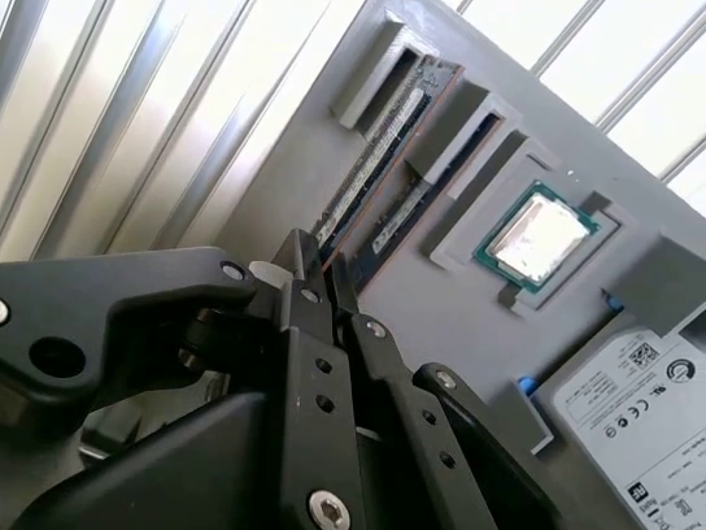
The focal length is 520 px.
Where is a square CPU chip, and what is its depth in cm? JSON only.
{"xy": [543, 229], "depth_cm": 20.0}
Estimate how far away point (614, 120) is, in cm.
19.9
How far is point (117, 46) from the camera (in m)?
0.178
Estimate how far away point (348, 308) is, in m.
0.136
